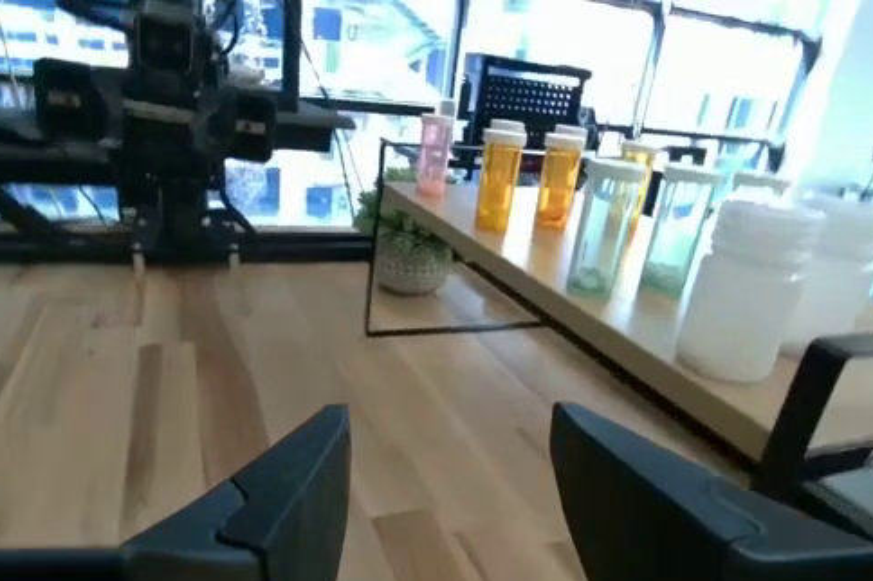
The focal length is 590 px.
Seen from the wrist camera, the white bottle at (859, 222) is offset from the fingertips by 16 centimeters right.
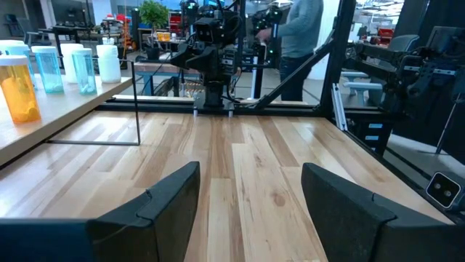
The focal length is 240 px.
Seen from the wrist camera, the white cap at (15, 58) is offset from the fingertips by 21 centimeters left.
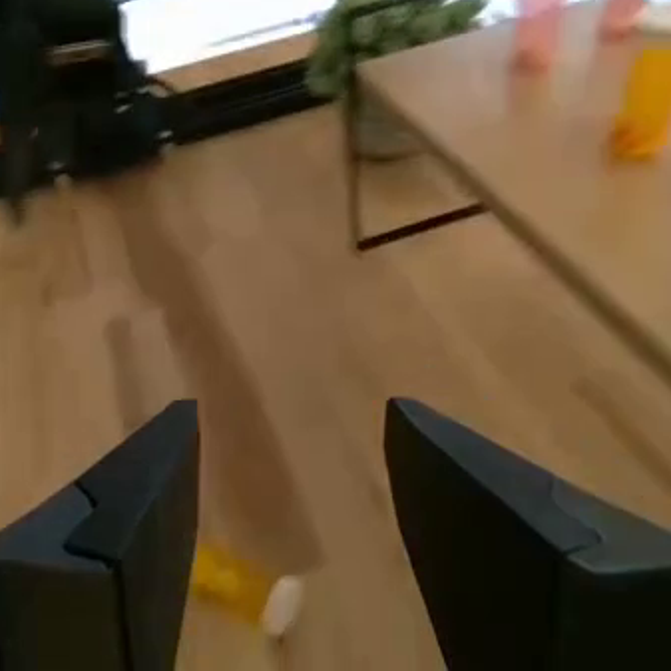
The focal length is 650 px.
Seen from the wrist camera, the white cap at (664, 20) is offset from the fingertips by 16 centimeters right.
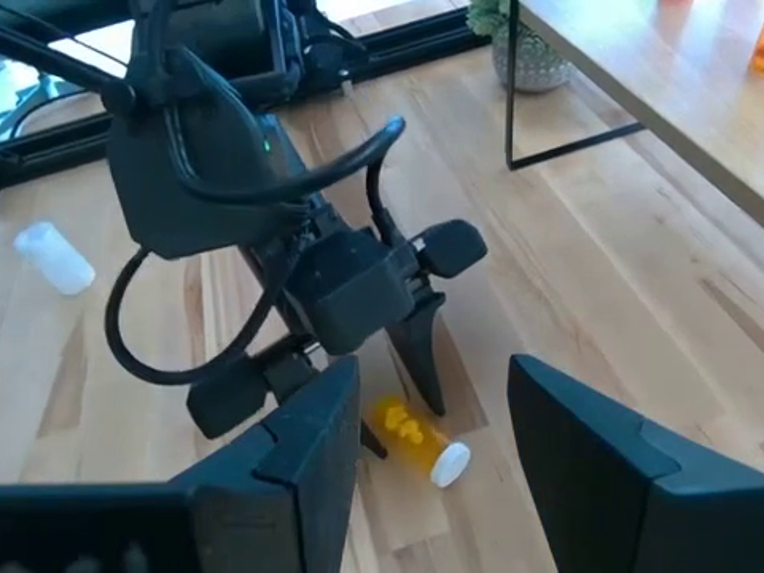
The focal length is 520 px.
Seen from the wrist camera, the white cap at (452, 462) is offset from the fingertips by 2 centimeters right.
